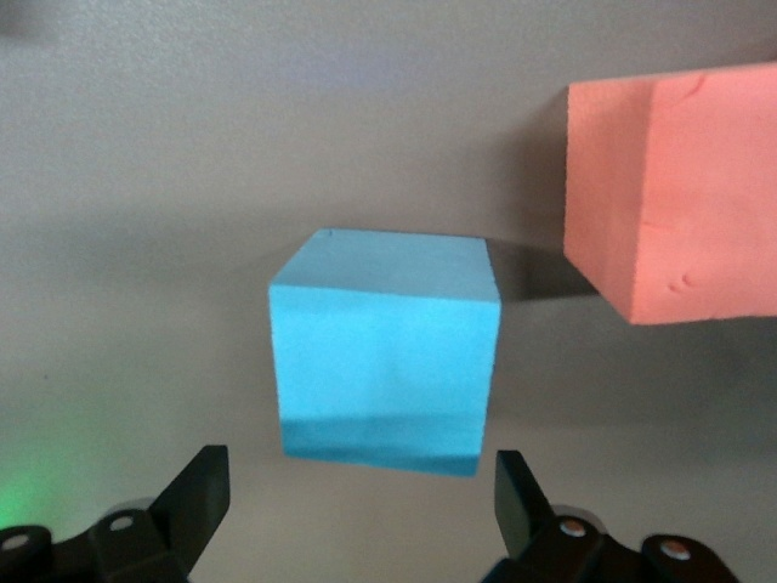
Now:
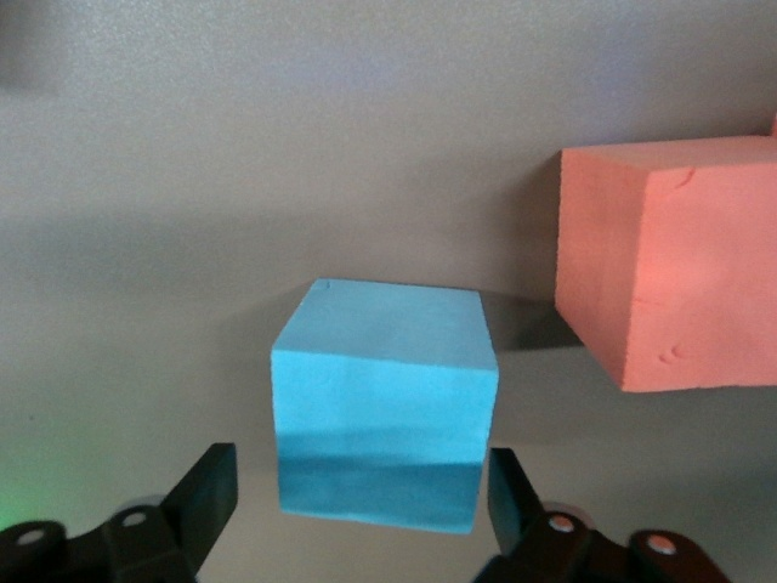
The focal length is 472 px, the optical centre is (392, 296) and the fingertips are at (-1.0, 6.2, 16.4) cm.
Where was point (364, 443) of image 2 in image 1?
[365, 382]
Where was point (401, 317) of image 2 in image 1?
[403, 259]
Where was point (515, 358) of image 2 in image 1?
[523, 308]
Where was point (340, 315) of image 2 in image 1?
[341, 257]
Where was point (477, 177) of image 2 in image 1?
[481, 118]
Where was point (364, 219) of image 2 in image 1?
[366, 166]
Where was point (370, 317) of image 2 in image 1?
[372, 259]
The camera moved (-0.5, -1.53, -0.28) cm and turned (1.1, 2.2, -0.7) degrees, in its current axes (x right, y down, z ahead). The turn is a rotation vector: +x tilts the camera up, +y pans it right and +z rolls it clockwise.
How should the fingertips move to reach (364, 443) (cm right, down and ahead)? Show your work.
Same point in image 1: (365, 382)
Lens distortion: small
With the camera's turn undone = (365, 382) rotated by (-1.1, -2.2, 0.7) degrees = (346, 391)
Shift in y = 391 - 443 = -52 px
Pixels from centre = 391 - 296 = 95 px
Depth = (focal length * move down - pixels from centre * move ahead) / shift = (472 * (-1.53) - 95 * (-0.28)) / (-52) = (-722.16 - (-26.6)) / (-52) = -695.56 / (-52) = 13.4 cm
Right of the camera = (x - centre x) * depth / focal length = (364 - 392) * 13.4 / 472 = -0.8 cm
Down from the camera = (y - centre y) * depth / focal length = (443 - 296) * 13.4 / 472 = 4.2 cm
From the fingertips = (right, down, depth) - fingertips = (-0.8, 4.2, 13.4) - (-1.0, 6.2, 16.4) = (0.2, -2.0, -3.0) cm
Between the fingers? no
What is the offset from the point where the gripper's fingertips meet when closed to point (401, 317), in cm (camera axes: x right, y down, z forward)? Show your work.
Same point in image 1: (403, 259)
Lens distortion: small
With the camera's turn undone = (403, 259) rotated by (-1.1, -2.2, 0.7) degrees = (385, 268)
Shift in y = 268 - 317 = -49 px
Pixels from centre = 268 - 296 = -28 px
Depth = (focal length * move down - pixels from centre * move ahead) / shift = (472 * (-1.53) - (-28) * (-0.28)) / (-49) = (-722.16 - 7.84) / (-49) = -730 / (-49) = 14.9 cm
Right of the camera = (x - centre x) * depth / focal length = (401 - 392) * 14.9 / 472 = 0.3 cm
Down from the camera = (y - centre y) * depth / focal length = (317 - 296) * 14.9 / 472 = 0.7 cm
From the fingertips = (right, down, depth) - fingertips = (0.3, 0.7, 14.9) - (-1.0, 6.2, 16.4) = (1.3, -5.5, -1.5) cm
Between the fingers? no
